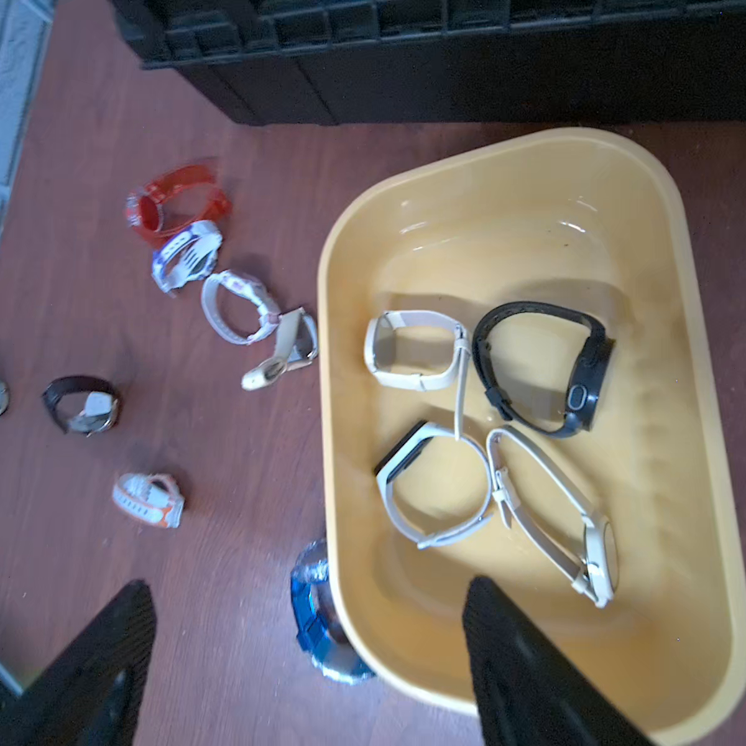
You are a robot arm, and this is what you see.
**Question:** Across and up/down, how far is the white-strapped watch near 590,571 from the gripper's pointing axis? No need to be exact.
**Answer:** Move the gripper 139 millimetres right and 93 millimetres down.

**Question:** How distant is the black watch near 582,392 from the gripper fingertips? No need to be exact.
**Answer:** I'd put it at 171 millimetres.

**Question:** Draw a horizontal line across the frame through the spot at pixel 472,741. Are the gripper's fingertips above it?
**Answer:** Yes.

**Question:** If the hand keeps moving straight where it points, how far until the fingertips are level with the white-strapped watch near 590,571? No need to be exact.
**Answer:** Estimated 86 millimetres.

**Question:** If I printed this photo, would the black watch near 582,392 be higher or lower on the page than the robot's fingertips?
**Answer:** In the photo, the black watch near 582,392 appears higher than the robot's fingertips.

